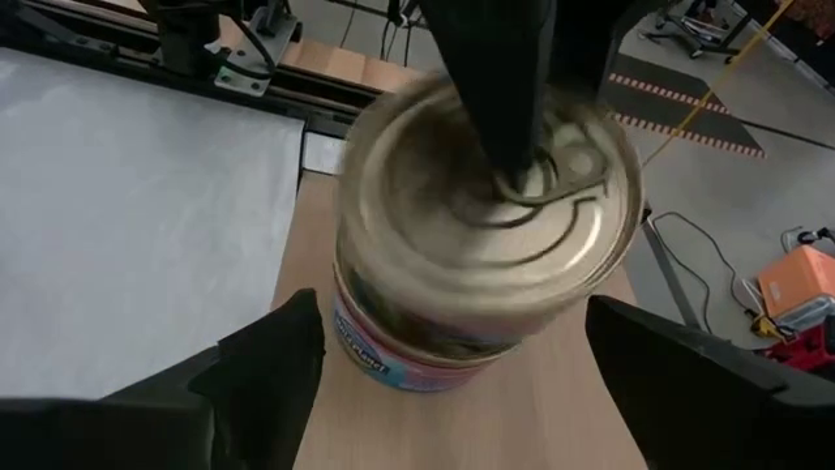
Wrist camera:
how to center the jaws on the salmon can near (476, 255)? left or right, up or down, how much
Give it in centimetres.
Right by 0.2cm; up by 1.6cm.
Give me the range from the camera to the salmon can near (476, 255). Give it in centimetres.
10.1cm.
